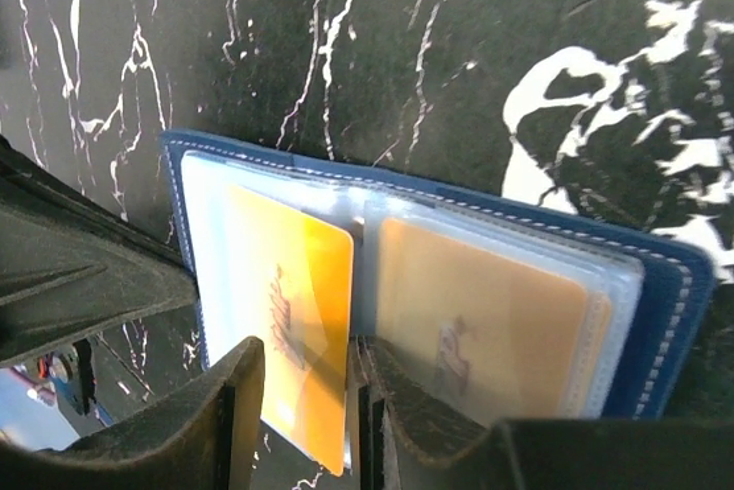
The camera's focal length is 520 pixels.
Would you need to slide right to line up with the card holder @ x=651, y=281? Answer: Yes
